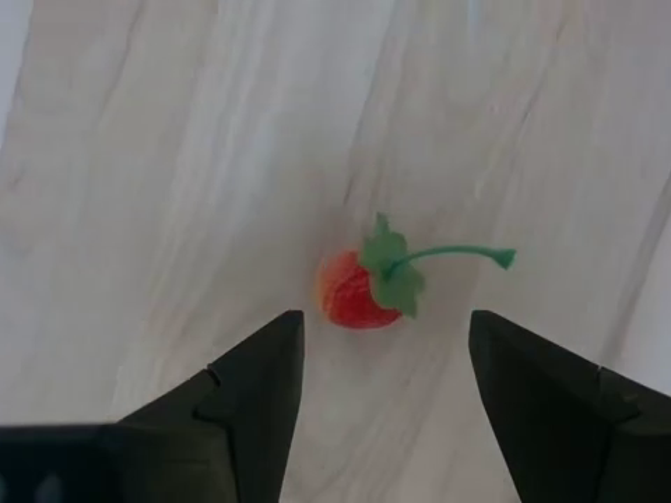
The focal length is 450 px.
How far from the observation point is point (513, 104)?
12.9cm

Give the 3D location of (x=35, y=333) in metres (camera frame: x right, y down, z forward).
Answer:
(-0.088, 0.024, 0.135)

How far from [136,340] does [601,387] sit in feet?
0.399

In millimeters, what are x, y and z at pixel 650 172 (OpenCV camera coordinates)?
(94, -24, 132)

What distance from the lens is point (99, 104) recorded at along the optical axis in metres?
0.127

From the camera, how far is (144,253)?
0.435 ft

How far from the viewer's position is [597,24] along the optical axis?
0.126 m

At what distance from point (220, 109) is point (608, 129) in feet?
0.369

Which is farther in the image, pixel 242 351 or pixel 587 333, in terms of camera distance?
pixel 587 333

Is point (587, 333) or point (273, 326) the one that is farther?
point (587, 333)

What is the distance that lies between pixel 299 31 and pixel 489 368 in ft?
0.329

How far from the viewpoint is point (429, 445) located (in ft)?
0.465

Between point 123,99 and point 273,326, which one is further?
point 123,99

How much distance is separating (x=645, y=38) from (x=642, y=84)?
0.013 meters

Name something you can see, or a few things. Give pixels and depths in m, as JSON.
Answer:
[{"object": "green stem", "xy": [459, 250], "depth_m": 0.134}]

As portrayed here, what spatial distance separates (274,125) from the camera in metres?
0.129

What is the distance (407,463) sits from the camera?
14.2cm

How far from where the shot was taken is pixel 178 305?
135mm
